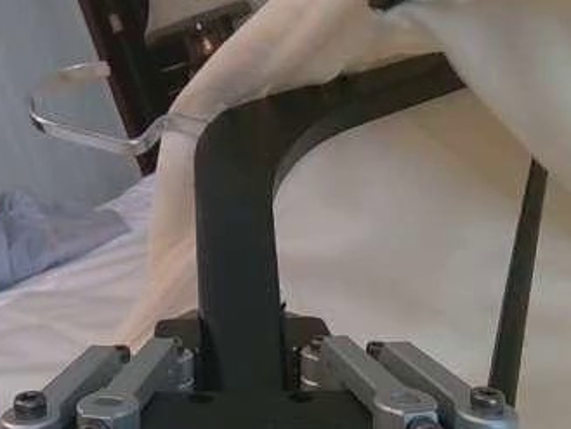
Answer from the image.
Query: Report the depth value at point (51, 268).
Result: about 928 mm
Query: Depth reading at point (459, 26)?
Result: about 220 mm
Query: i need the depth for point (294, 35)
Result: about 239 mm
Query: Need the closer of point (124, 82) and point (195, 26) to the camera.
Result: point (195, 26)
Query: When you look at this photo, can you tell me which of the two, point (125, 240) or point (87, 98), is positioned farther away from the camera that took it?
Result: point (87, 98)
